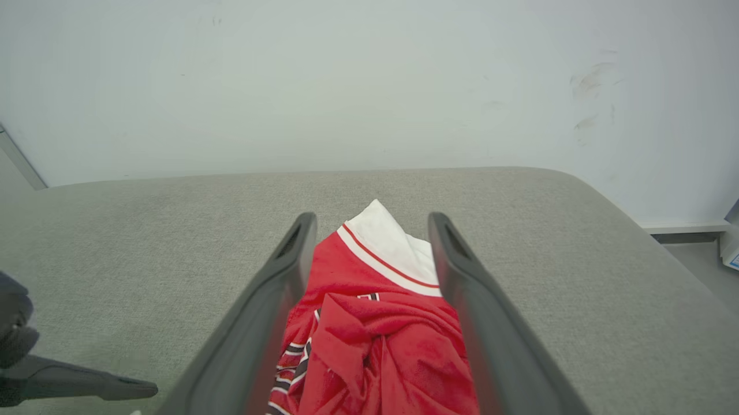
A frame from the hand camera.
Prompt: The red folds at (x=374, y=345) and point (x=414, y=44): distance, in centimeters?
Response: 53.9

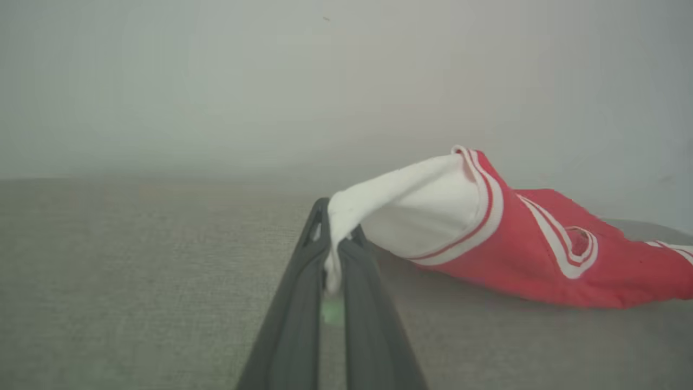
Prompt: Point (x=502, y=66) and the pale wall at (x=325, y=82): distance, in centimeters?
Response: 25.2

